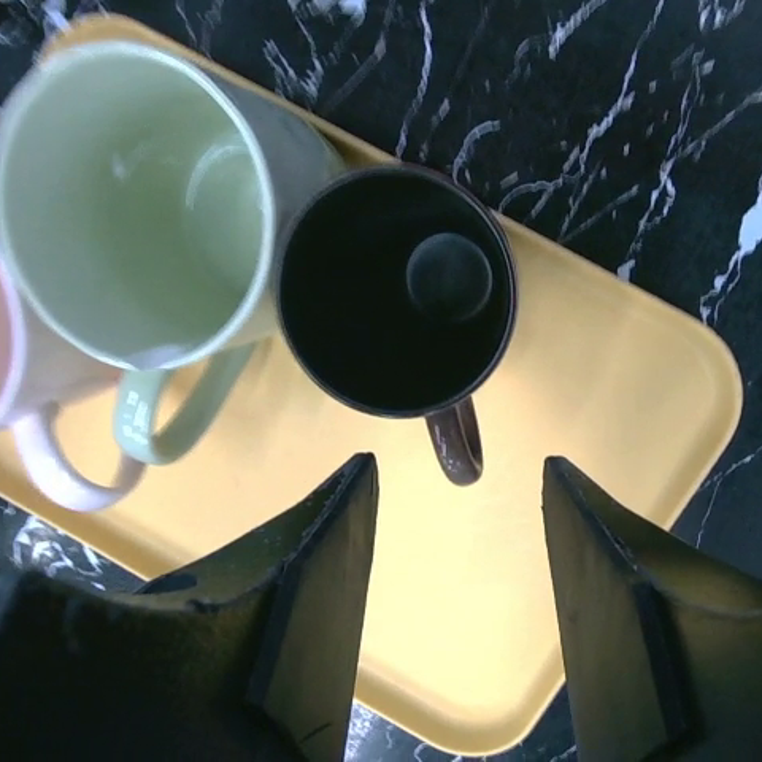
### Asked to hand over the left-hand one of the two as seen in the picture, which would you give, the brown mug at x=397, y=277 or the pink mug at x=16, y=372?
the pink mug

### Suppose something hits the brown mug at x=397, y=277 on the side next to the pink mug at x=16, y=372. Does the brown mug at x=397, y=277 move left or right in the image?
right

